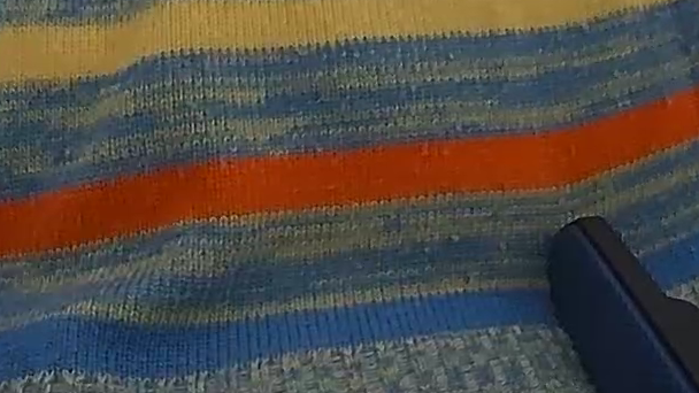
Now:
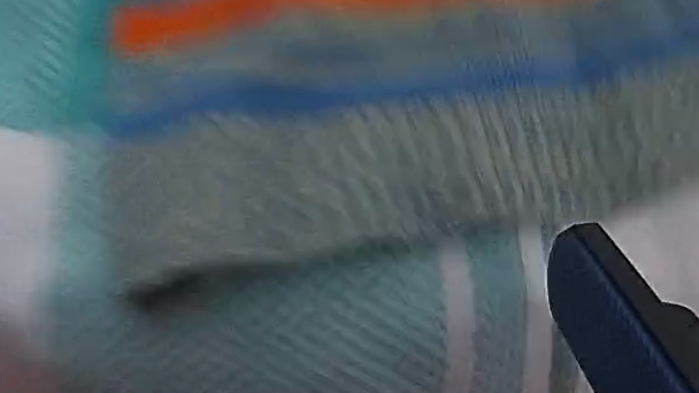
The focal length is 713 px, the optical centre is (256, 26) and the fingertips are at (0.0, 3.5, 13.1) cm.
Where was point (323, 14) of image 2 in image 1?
[230, 194]
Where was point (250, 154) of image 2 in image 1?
out of view
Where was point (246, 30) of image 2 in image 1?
[122, 231]
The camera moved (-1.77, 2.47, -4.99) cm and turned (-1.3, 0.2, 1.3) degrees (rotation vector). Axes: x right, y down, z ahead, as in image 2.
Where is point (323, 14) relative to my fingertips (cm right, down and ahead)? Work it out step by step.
Match in image 1: (230, 194)
Lens distortion: small
Without the rotation = (230, 194) rotated by (1.3, -0.2, -1.3) degrees = (231, 178)
Parallax in y = 178 − 14 = 164 px
Pixels from centre = 178 − 26 = 152 px
Depth = (focal length × move down − pixels from centre × move ahead) ÷ parallax = (713 × 2.47 − 152 × (-4.99)) ÷ 164 = (1761.11 − (-758.48)) ÷ 164 = 2519.59 ÷ 164 = 15.4 cm
Right of the camera = (x − centre x) × depth ÷ focal length = (323 − 256) × 15.4 ÷ 713 = 1.4 cm
Down from the camera = (y − centre y) × depth ÷ focal length = (14 − 26) × 15.4 ÷ 713 = -0.3 cm
Offset = (right, down, depth) − fingertips = (1.4, -0.3, 15.4) − (0.0, 3.5, 13.1) = (1.4, -3.8, 2.3) cm
Between the fingers? no
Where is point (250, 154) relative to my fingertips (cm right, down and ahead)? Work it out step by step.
Match in image 1: out of view, so can't triangulate
Depth ≈ 13.2 cm
Right of the camera = (x − centre x) × depth ÷ focal length = (250 − 256) × 13.2 ÷ 713 = -0.1 cm
Down from the camera = (y − centre y) × depth ÷ focal length = (154 − 26) × 13.2 ÷ 713 = 2.4 cm
Offset = (right, down, depth) − fingertips = (-0.1, 2.4, 13.2) − (0.0, 3.5, 13.1) = (-0.1, -1.1, 0.1) cm
Between the fingers? yes
